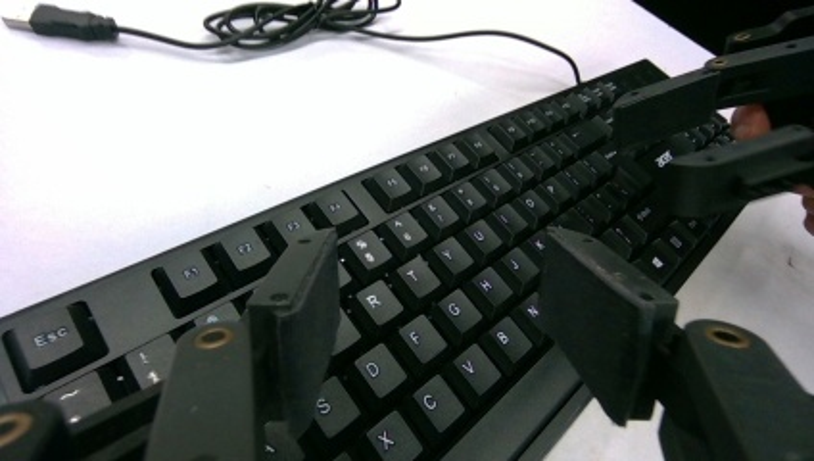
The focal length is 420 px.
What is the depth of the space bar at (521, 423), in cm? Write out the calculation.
True size ~ 1.6 cm
Edge pixels: (499, 401), (534, 436)
Apparent size = sqrt((534 - 499)**2 + (436 - 401)**2) = 49 px
Depth = focal length * true size / apparent size = 420 * 1.6 / 49 = 13.7 cm
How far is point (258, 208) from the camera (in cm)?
18.1
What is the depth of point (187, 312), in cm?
13.1
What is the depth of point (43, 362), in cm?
10.9
